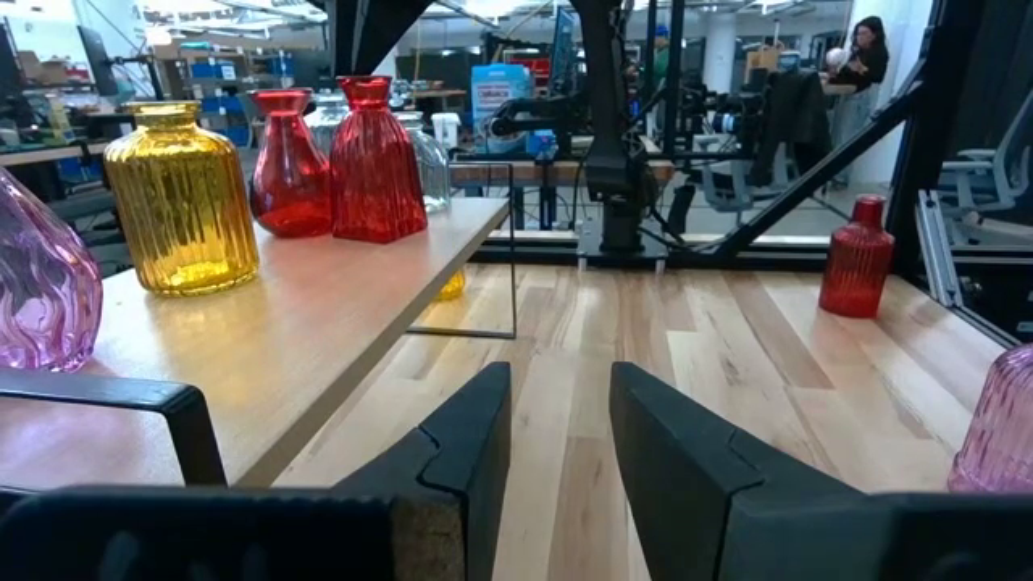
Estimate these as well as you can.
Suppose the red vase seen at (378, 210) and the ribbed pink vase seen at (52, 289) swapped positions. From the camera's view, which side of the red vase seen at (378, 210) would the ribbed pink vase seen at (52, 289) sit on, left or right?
Right.

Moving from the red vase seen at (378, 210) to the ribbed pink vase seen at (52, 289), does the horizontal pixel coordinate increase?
No.

